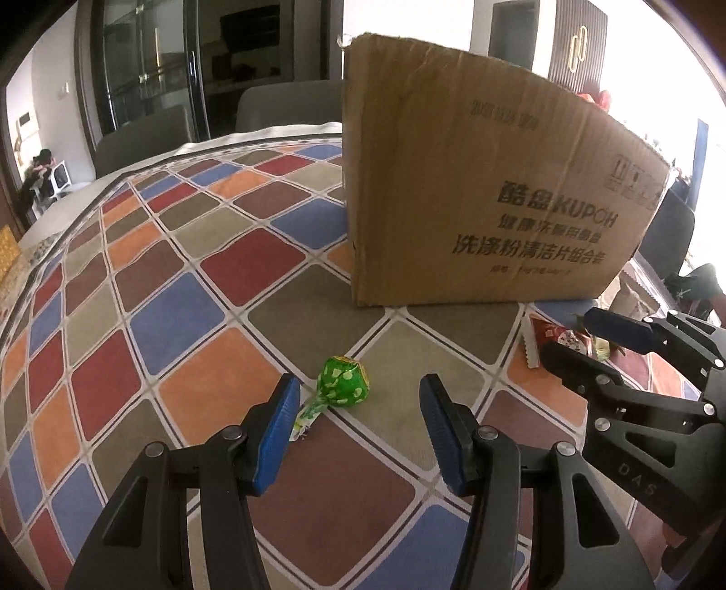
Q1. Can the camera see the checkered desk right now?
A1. yes

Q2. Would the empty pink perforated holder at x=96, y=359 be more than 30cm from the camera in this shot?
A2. I can't spot any empty pink perforated holder.

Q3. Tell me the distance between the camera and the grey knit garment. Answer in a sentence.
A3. There isn't a grey knit garment in this view.

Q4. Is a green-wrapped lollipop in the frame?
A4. yes

